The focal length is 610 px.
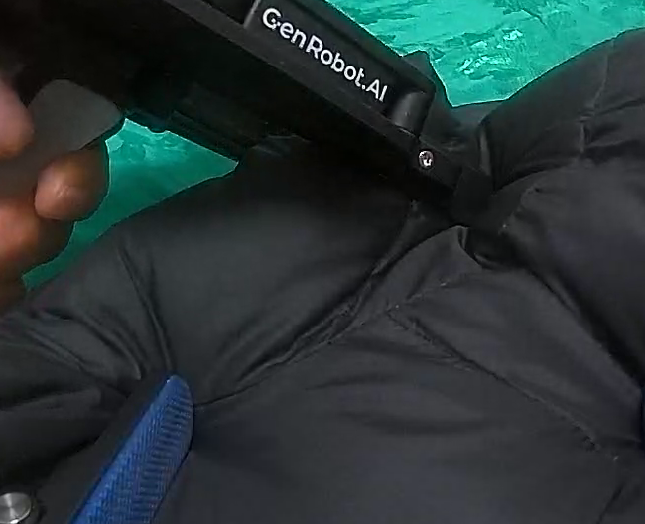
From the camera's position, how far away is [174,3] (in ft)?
0.313

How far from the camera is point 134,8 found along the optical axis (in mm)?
97

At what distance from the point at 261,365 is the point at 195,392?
0.014 m

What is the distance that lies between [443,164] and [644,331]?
0.184ft

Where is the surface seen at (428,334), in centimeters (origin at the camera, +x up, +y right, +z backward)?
(-1.4, 2.0, -11.8)

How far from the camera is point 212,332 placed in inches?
4.84

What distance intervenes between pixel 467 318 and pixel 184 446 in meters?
0.059

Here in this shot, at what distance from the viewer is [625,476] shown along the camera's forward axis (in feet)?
0.298

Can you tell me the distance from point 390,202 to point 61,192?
7.6 centimetres

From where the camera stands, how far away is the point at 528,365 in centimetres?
10.8

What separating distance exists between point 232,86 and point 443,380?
0.069 meters

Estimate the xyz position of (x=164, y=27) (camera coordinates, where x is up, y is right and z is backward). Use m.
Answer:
(0.041, -0.029, -0.101)

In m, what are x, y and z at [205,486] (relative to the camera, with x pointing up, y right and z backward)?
(-0.039, -0.021, -0.100)

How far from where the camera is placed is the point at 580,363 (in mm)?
106

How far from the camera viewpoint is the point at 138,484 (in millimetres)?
89

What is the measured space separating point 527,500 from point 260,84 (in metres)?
0.087

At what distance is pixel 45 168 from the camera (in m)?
0.132

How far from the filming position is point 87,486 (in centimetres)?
8.1
